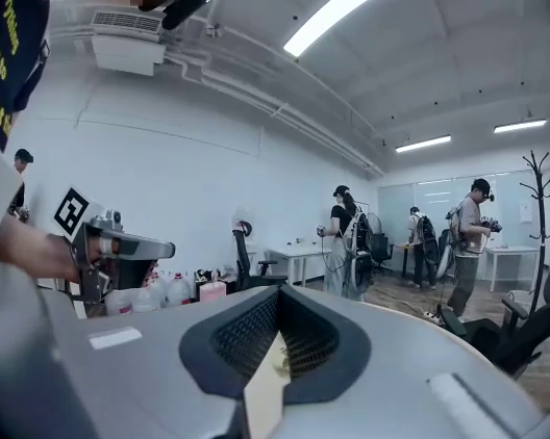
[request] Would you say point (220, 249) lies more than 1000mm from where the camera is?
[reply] yes
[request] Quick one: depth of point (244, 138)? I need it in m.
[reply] 2.225m
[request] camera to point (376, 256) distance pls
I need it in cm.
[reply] 335.2cm
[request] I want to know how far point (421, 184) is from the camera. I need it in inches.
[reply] 121.2in
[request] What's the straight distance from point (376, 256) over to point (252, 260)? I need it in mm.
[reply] 3062mm
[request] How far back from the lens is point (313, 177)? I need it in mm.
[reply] 2975mm
